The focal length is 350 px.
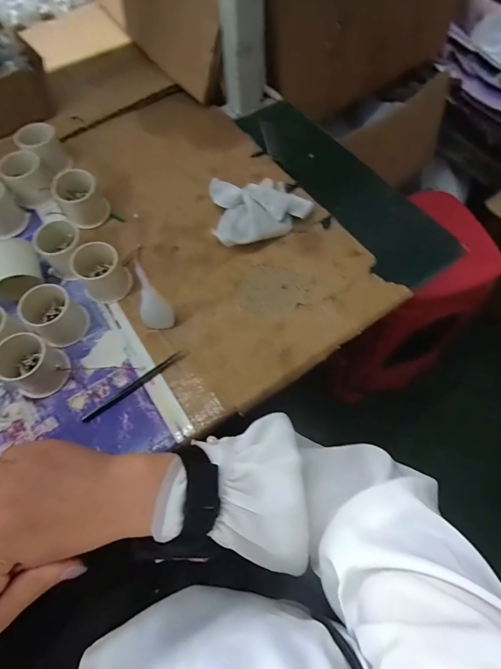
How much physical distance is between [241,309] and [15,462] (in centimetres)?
26.2

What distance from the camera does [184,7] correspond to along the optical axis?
51.5cm

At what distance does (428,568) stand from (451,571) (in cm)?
1.3

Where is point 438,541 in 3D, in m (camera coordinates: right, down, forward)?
(0.123, 0.135, 0.231)

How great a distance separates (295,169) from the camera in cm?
53.1

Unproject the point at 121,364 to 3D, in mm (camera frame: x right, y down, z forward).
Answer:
(-144, 33, 397)

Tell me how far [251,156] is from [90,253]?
0.287 metres

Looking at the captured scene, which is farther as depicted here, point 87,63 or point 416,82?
point 416,82

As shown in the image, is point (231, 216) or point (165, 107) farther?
point (165, 107)

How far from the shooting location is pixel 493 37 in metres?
1.635

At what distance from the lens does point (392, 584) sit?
0.703ft

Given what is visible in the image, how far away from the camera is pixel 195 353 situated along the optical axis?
0.403 meters

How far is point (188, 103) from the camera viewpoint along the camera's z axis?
588 millimetres

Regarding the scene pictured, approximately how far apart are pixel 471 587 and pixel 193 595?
19.4cm

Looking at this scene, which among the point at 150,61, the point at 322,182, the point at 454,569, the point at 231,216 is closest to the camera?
the point at 454,569

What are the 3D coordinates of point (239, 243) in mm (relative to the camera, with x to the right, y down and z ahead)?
(-14, -114, 446)

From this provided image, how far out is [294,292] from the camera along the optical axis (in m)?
0.434

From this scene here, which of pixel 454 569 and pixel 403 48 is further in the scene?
pixel 403 48

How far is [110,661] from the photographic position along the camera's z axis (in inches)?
9.49

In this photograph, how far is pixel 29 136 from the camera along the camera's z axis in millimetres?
484

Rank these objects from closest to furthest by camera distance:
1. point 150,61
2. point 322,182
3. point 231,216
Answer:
1. point 231,216
2. point 322,182
3. point 150,61

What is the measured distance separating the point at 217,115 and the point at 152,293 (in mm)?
381

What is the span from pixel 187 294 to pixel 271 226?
0.140 meters
